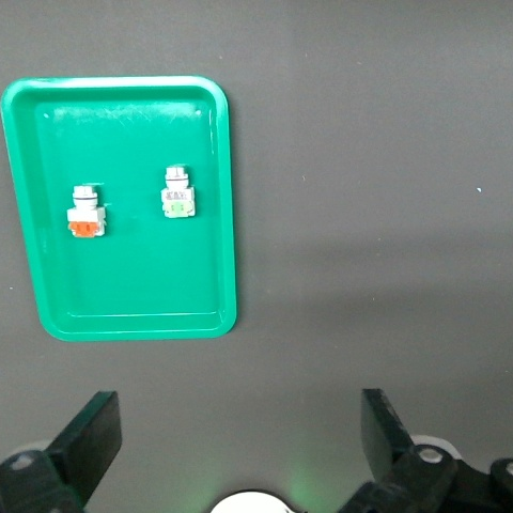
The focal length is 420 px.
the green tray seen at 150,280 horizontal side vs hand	left
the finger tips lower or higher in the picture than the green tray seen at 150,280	lower
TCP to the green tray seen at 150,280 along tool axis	15.9 in
